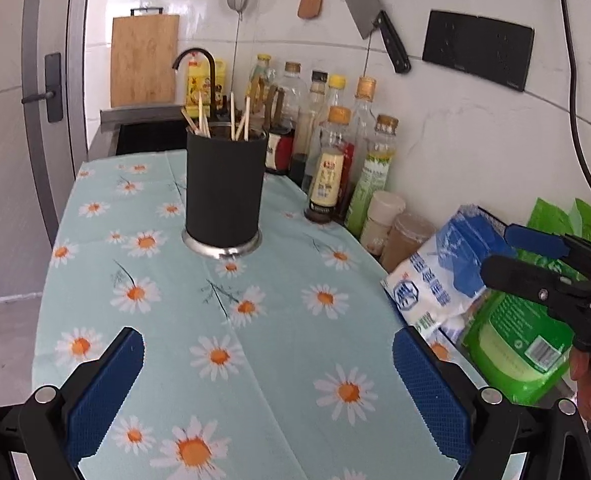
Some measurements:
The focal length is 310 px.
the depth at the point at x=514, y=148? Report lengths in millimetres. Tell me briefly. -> The estimated depth of the point at x=514, y=148 from the camera is 306 mm.
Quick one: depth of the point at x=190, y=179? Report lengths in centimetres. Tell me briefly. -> The point at x=190, y=179 is at a depth of 38.9 cm.
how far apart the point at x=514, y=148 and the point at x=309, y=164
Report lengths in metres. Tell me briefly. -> The Euclidean distance from the point at x=514, y=148 to the point at x=309, y=164 measures 0.392 m.
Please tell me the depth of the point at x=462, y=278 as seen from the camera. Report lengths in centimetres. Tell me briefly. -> The point at x=462, y=278 is at a depth of 34.2 cm.
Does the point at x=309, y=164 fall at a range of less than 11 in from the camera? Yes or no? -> No.
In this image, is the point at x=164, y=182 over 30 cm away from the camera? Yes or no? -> Yes.
